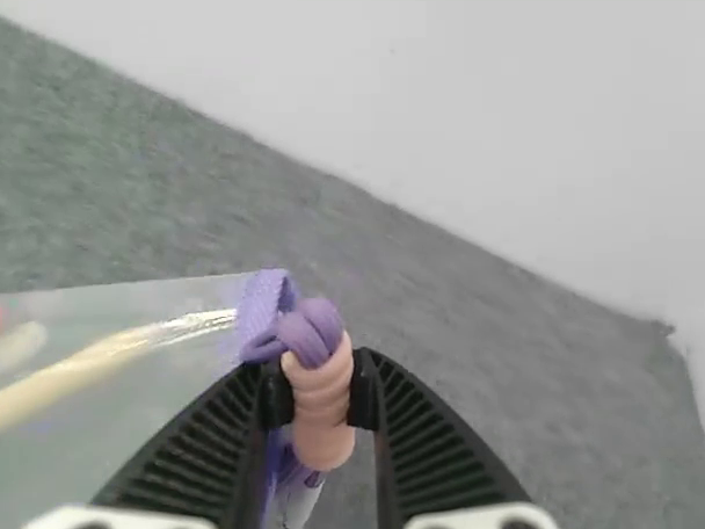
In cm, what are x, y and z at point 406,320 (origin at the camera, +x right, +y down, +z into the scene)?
(4.0, 4.1, 38.4)

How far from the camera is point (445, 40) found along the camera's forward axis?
37.1cm

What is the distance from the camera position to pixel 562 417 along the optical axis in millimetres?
404

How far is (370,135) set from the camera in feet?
1.404

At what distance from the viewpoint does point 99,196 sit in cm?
32.3

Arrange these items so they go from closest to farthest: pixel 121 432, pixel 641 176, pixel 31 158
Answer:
pixel 121 432 → pixel 31 158 → pixel 641 176

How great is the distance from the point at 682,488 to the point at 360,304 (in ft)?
1.015

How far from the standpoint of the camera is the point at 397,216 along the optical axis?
0.457m

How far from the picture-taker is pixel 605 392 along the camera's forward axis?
448 millimetres

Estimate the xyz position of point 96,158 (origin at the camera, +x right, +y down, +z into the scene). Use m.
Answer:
(-0.163, -0.068, 0.339)

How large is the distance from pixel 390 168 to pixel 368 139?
0.109ft

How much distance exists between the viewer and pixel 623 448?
0.417 metres

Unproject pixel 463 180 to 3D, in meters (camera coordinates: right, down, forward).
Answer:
(0.096, -0.073, 0.451)

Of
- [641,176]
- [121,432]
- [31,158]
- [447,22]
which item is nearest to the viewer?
[121,432]

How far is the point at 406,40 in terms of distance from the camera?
37.4 cm

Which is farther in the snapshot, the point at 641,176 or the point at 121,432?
the point at 641,176

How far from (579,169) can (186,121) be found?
0.320m

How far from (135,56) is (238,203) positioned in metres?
0.135

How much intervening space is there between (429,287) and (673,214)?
237 mm

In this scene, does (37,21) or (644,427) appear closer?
(37,21)

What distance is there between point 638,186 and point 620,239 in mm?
62

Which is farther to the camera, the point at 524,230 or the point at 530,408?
the point at 524,230

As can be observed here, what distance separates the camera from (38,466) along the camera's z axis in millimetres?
224
